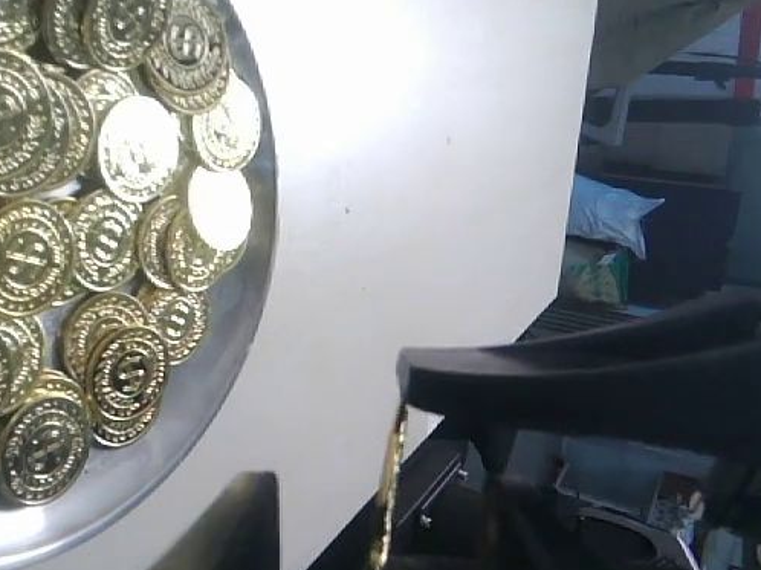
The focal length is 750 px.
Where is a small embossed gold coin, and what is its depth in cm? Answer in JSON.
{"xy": [22, 254], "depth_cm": 21.7}
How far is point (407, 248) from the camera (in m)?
0.477
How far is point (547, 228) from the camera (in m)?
0.800
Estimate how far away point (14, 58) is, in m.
0.197
